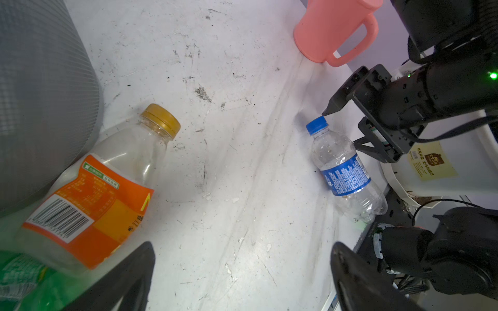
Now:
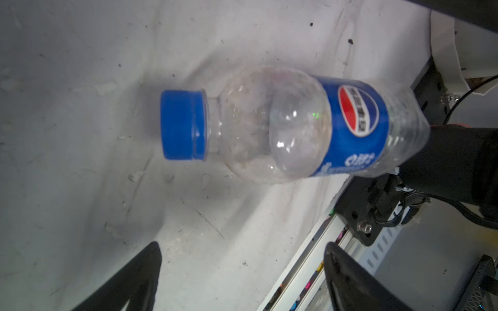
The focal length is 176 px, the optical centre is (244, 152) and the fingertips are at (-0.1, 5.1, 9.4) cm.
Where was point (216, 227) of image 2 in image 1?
[273, 277]
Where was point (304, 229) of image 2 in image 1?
[324, 292]
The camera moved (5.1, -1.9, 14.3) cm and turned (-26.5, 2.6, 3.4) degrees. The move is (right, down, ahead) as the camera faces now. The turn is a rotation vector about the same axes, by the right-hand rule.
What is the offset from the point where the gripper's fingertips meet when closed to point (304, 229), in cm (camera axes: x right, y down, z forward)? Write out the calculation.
In image 1: (324, 292)
Lens distortion: small, but non-square pixels can throw off triangulation
Estimated depth ≈ 16.1 cm
Right of the camera ≈ 5.5 cm
Down from the camera ≈ 6.6 cm
Offset = (right, down, depth) − fingertips = (5.5, 6.6, 16.1) − (-0.1, 5.1, 9.4) = (5.6, 1.5, 6.7) cm
Between the fingers? no
